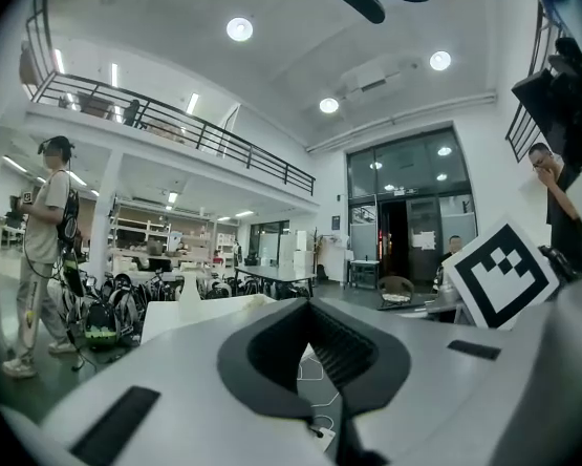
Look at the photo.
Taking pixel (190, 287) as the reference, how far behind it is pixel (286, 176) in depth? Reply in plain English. Around 4.03m, I think.
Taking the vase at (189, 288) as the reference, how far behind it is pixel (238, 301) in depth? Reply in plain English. Around 0.31m, I think.
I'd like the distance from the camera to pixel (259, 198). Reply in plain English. I'd estimate 4.48m.
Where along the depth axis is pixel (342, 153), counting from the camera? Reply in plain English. About 4.75m.
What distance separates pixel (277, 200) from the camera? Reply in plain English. Close to 4.31m.
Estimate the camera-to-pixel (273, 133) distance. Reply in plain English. It's roughly 4.40m from the lens.
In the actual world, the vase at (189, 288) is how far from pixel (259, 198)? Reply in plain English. Around 4.08m.
